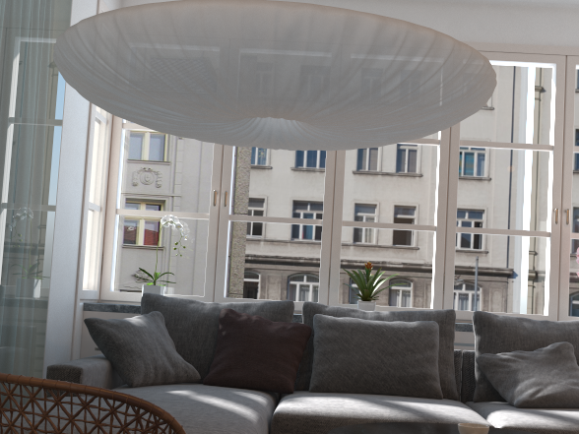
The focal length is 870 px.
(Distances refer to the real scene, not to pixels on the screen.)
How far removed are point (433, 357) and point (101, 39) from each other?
8.42 ft

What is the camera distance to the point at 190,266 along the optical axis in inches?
2455

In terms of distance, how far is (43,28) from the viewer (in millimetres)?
4072

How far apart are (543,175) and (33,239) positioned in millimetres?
53078

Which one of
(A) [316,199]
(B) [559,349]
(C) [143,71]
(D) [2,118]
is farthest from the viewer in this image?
(A) [316,199]

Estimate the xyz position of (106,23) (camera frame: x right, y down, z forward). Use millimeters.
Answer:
(-502, -534, 2425)

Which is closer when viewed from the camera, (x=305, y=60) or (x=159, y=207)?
(x=305, y=60)

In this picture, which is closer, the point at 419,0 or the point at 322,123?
the point at 322,123

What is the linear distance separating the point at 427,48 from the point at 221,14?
0.58m

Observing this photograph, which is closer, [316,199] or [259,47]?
[259,47]

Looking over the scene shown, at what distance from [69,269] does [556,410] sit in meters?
2.57

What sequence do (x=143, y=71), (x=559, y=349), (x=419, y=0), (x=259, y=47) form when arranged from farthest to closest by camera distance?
1. (x=419, y=0)
2. (x=559, y=349)
3. (x=143, y=71)
4. (x=259, y=47)

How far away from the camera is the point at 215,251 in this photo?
17.3 feet

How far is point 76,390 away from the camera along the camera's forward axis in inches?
56.7

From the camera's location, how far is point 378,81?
246cm

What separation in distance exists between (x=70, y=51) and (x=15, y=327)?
1690mm

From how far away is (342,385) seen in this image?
4.28 metres

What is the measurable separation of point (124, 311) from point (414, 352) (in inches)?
65.9

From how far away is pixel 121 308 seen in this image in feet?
16.2

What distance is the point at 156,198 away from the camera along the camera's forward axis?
63505 mm

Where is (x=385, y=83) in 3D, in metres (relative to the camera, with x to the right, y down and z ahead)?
(0.27, -0.38, 2.48)

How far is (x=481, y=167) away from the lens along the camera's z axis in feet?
190

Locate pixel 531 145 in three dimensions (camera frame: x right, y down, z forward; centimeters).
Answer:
(147, -44, 528)
